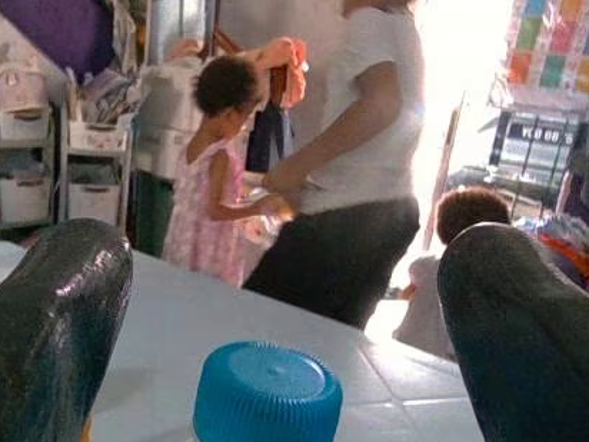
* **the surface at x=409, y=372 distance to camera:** 64.2 cm.
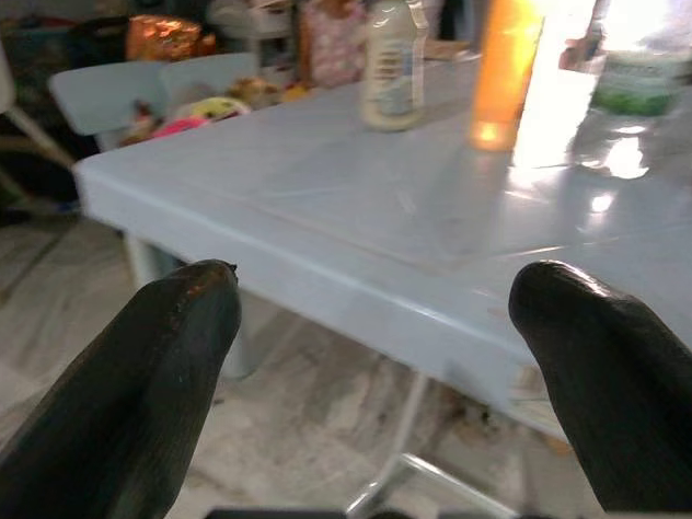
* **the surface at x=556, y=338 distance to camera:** 8.6 cm.
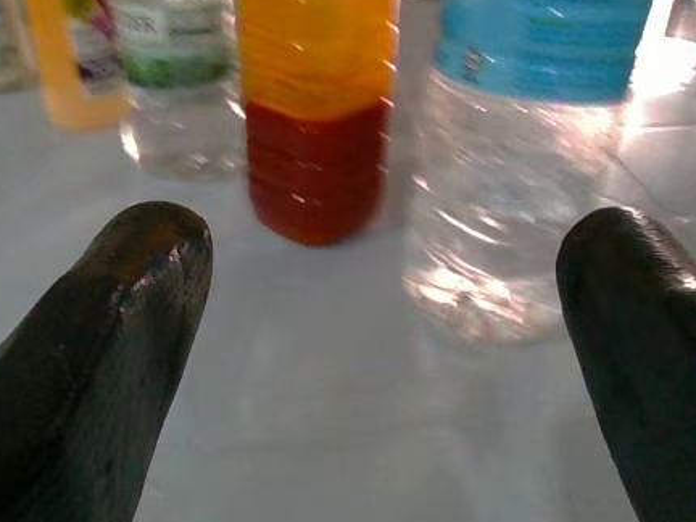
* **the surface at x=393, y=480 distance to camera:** 17.7 cm.
